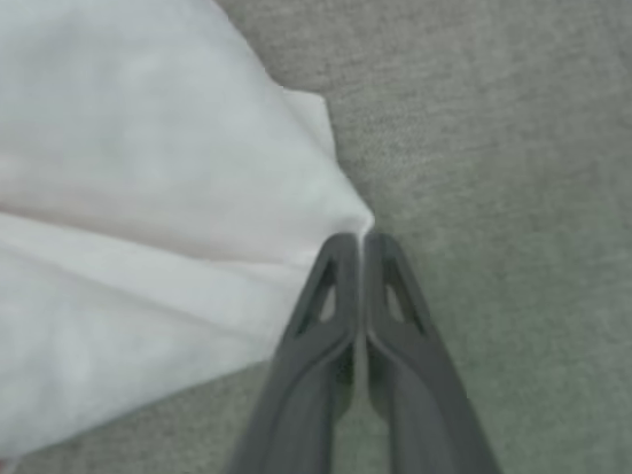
<question>How far away from the viewer does point (427, 115) sit?
[a] 189 mm
[b] 302 mm
[c] 119 mm
[d] 75 mm</question>
<answer>c</answer>
<question>What is the depth value of point (485, 393)?
[a] 255 mm
[b] 118 mm</question>
<answer>b</answer>
<question>If you measured straight from point (485, 393) to point (155, 87) with a ruler, what would you get?
[a] 35 mm
[b] 56 mm
[c] 90 mm</question>
<answer>c</answer>
<question>Estimate the distance from the camera to point (155, 87).
[a] 180 mm
[b] 101 mm
[c] 321 mm
[d] 573 mm</question>
<answer>b</answer>
<question>Are the camera and point (410, 119) more than 200 mm apart?
[a] Yes
[b] No</question>
<answer>b</answer>
<question>How far into the scene is point (205, 93), counting from the camera?
[a] 468 mm
[b] 102 mm
[c] 218 mm
[d] 1003 mm</question>
<answer>b</answer>
<question>Range to point (62, 460)?
[a] 123 mm
[b] 67 mm
[c] 37 mm
[d] 20 mm</question>
<answer>a</answer>
